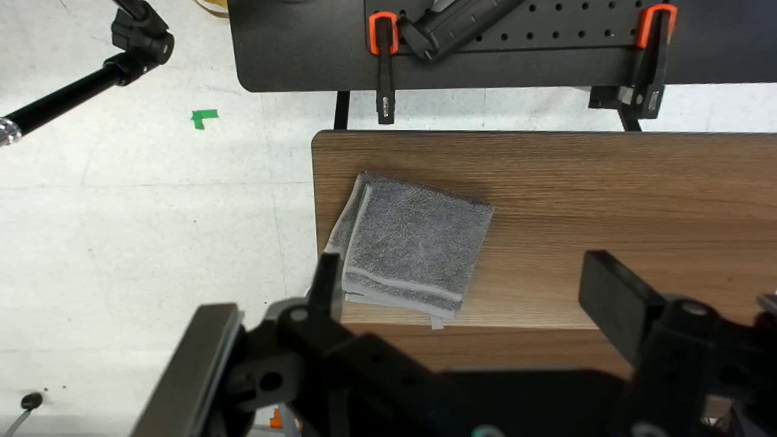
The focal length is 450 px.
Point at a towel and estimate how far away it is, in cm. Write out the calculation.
Pixel: (408, 232)
Opposite edges: (334, 227), (473, 268)
Apparent size = √((473 - 334)² + (268 - 227)²) = 145 px
Physical size ≈ 18.5 cm
Depth = focal length · physical size / apparent size = 450 · 18.5 / 145 = 57.4 cm
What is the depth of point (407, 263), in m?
0.564
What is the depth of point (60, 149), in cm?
131.4
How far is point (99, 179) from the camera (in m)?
1.352
